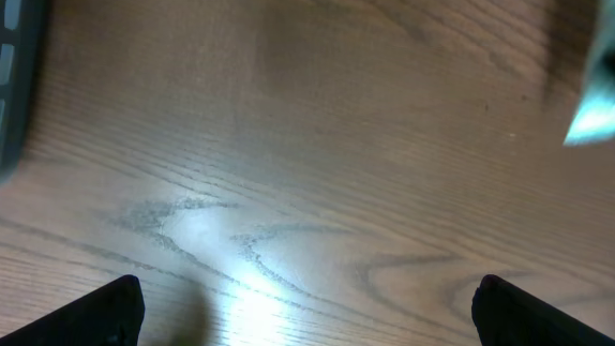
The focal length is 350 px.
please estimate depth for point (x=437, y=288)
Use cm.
Approximately 35.0 centimetres
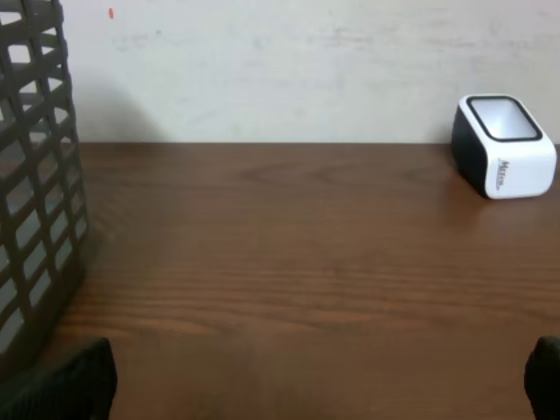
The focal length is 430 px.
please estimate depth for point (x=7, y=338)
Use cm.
Approximately 26.1 centimetres
